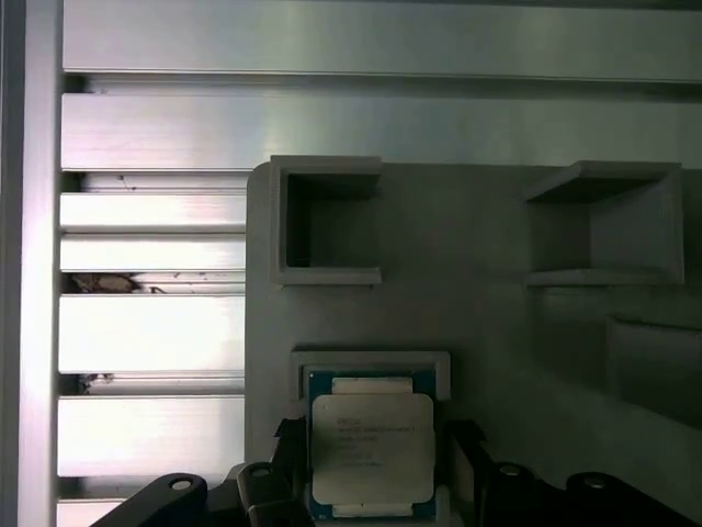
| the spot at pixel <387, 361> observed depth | 15.5 centimetres |
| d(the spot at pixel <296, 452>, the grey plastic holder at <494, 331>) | 8.9 centimetres |
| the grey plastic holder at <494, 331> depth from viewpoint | 16.8 centimetres |
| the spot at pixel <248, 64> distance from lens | 17.3 centimetres |
